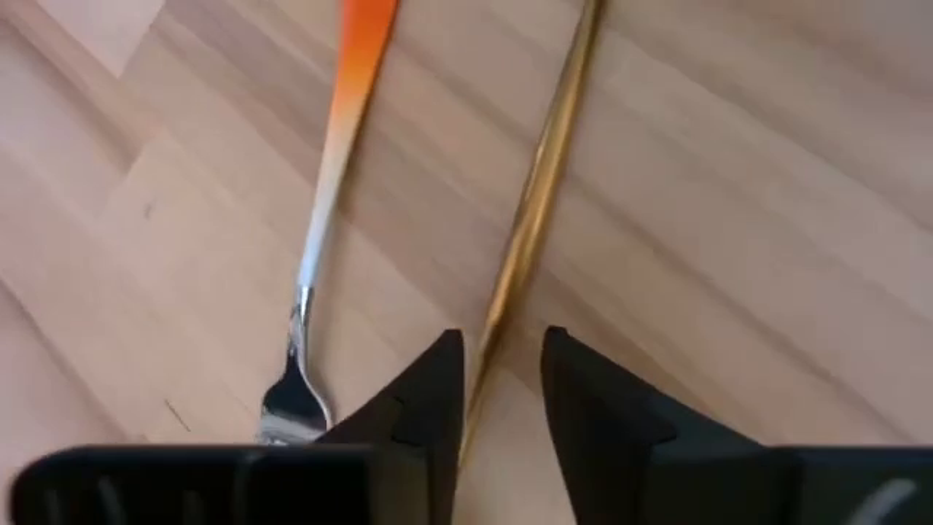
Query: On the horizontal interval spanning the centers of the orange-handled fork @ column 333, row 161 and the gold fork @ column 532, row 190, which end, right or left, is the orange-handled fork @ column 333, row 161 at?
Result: left
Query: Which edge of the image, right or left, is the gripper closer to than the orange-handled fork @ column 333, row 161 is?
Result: right
